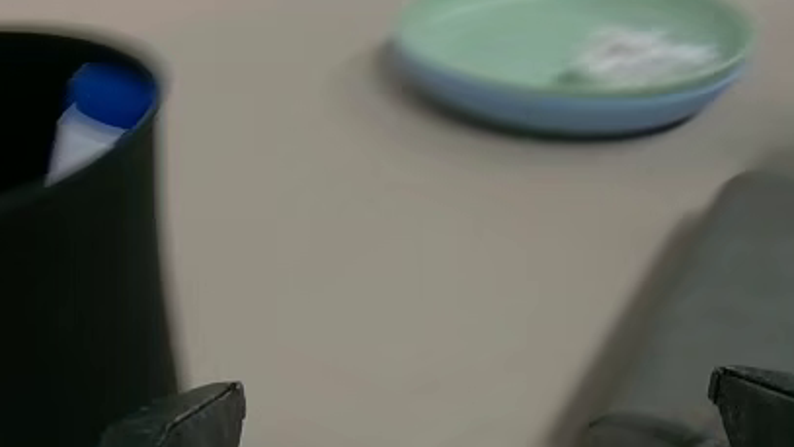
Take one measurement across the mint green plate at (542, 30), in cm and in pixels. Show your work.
Physical size ≈ 18.4 cm
Opposite edges: (397, 25), (752, 39)
Size in pixels = √((752 − 397)² + (39 − 25)²) = 355 px
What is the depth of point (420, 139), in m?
0.365
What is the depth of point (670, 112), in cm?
36.0
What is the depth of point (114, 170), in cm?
12.0
